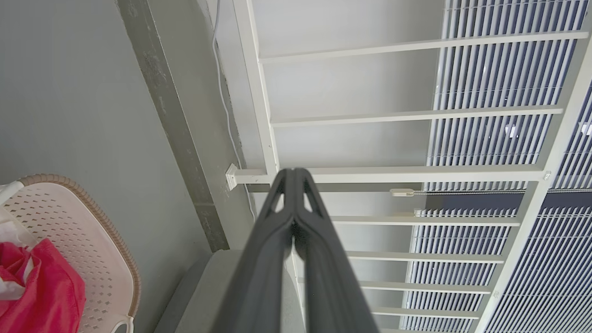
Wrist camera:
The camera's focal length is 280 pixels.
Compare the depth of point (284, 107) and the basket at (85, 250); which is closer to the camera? the basket at (85, 250)
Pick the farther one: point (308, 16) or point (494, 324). point (494, 324)
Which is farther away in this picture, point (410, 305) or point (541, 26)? point (410, 305)
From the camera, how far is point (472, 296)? 116.8 cm
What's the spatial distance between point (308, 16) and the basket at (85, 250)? 86.1 cm
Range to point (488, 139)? 85.3 cm
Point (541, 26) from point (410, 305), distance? 113.9 cm
